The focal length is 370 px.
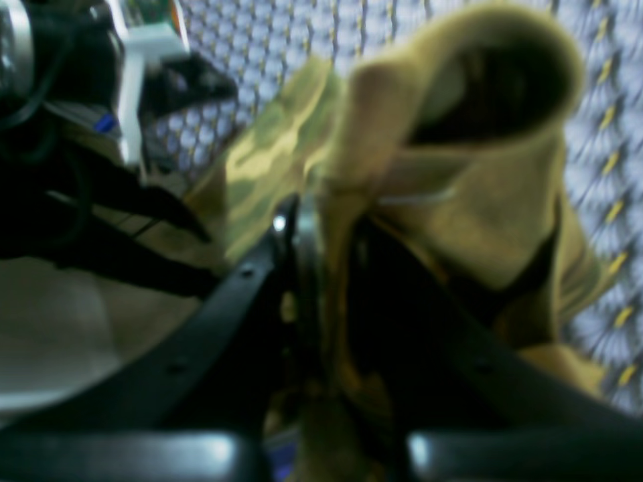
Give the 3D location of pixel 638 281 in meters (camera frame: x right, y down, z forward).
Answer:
(0.164, 0.021, 0.183)

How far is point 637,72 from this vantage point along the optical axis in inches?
7.92

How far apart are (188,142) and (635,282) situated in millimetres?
390

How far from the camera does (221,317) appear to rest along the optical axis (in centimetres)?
7.1

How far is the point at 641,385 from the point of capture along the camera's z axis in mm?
175

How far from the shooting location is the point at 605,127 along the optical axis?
204 mm

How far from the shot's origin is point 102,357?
4.696 feet

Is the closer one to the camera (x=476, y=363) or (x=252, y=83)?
(x=476, y=363)

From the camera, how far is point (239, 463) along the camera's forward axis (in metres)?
0.037

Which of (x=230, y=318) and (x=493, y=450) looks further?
(x=230, y=318)

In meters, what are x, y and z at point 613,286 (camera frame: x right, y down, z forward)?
(0.155, 0.024, 0.188)

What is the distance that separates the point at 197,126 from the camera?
0.393 metres

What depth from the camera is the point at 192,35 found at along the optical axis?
435mm

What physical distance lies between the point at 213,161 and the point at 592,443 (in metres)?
0.368

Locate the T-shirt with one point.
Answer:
(472, 214)

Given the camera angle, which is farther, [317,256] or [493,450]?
[317,256]

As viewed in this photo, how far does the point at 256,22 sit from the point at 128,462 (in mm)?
429

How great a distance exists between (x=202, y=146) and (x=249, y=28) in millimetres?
135
